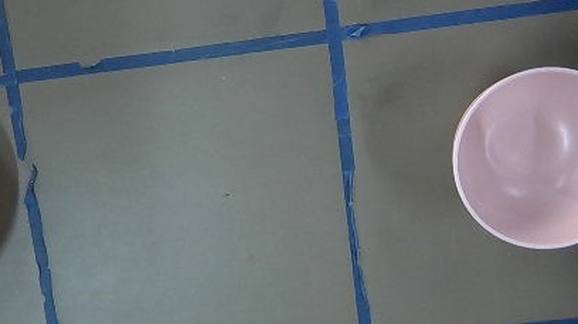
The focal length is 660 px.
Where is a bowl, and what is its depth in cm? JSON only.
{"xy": [546, 143], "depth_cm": 47.0}
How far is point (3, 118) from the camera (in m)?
0.495
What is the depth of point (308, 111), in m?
0.481
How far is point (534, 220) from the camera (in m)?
0.455
